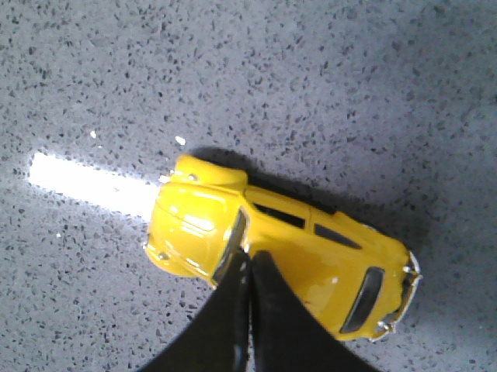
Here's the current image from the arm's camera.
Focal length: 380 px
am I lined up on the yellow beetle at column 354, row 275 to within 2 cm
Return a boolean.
False
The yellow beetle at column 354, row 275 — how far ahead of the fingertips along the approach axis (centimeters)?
1.0 cm.
